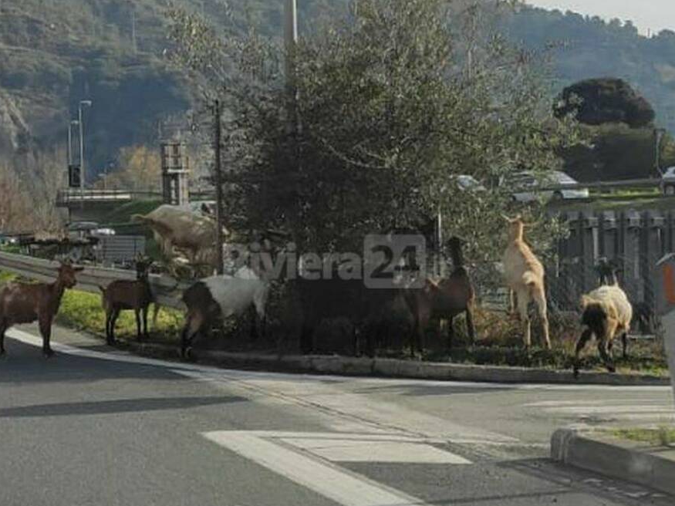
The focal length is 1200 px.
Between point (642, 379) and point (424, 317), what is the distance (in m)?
2.67

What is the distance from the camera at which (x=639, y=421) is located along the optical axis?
34.1 feet

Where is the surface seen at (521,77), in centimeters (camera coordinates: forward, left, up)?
(1614, -247, 235)

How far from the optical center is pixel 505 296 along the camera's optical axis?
16.1m

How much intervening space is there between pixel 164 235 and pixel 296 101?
405 centimetres

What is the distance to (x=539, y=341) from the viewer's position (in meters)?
14.7

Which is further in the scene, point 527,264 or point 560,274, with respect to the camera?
point 560,274

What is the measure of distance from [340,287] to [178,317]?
14.9 ft

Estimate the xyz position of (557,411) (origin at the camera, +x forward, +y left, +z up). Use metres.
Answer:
(11.28, -2.06, -1.49)

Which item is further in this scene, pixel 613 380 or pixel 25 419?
pixel 613 380

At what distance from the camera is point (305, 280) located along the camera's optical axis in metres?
15.4

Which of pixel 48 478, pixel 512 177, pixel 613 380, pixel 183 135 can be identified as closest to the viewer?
pixel 48 478

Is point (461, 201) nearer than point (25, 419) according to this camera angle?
No

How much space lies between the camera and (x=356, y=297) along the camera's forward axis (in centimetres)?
1501

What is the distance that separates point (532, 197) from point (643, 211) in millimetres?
3771

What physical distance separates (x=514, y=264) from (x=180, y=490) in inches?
285

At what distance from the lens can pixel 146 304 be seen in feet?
54.8

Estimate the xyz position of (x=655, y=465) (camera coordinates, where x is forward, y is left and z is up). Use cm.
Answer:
(801, -212, -142)

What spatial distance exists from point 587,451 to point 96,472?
3508mm

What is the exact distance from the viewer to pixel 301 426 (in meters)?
10.4

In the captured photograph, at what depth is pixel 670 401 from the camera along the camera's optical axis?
1182 centimetres

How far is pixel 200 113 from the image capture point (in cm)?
1642

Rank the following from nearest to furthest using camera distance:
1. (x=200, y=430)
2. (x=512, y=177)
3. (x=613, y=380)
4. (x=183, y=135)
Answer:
(x=200, y=430), (x=613, y=380), (x=512, y=177), (x=183, y=135)
